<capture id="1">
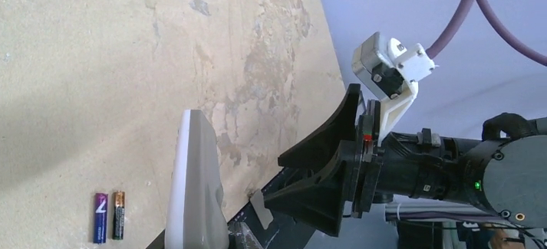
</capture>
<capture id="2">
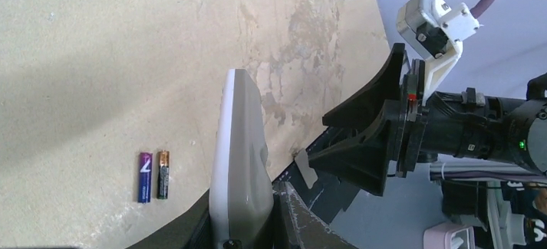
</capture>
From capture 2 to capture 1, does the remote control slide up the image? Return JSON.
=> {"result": "no"}
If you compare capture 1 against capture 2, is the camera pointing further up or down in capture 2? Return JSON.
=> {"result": "down"}
